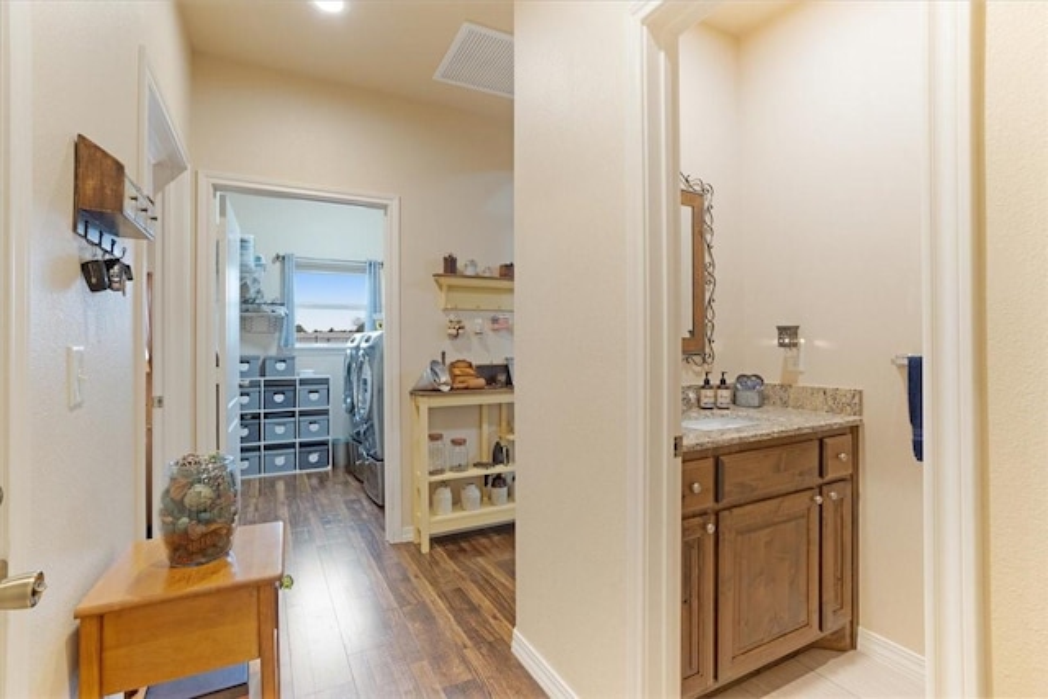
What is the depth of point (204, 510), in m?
1.24
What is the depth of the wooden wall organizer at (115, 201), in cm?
106.4
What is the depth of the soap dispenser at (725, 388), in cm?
224.2
